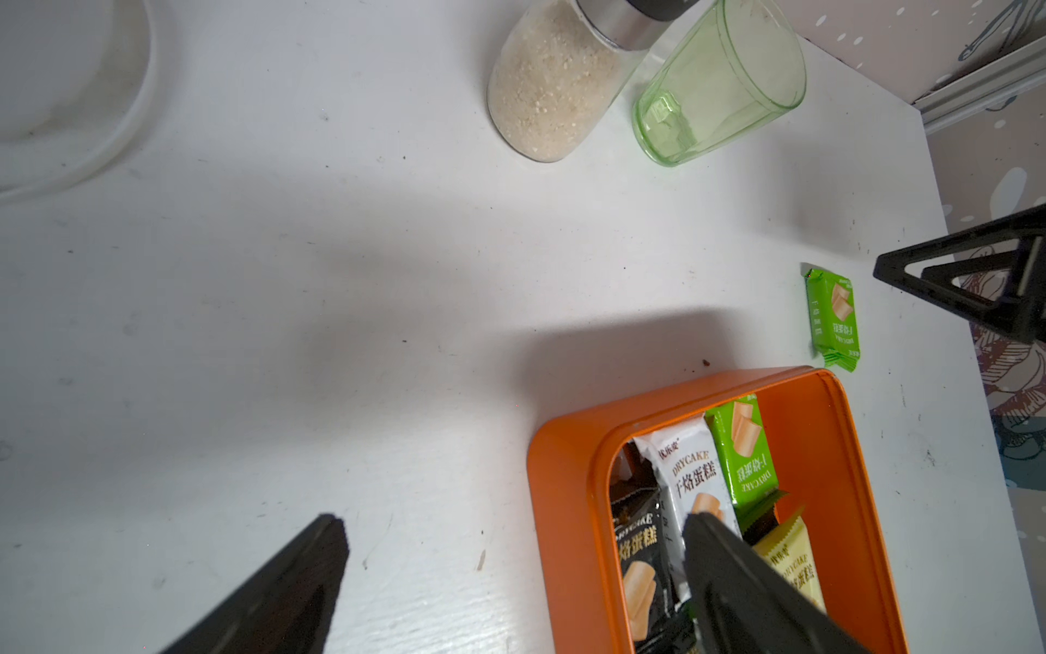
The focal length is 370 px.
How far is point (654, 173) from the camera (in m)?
0.263
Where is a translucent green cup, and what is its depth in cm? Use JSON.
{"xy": [728, 83], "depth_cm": 19.7}
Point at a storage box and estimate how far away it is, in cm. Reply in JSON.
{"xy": [812, 434], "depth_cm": 23.2}
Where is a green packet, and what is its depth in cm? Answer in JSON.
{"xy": [829, 289], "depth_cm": 31.4}
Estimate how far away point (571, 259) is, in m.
0.219
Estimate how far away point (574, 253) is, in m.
0.220
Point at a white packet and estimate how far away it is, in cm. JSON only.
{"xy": [681, 455], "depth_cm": 18.5}
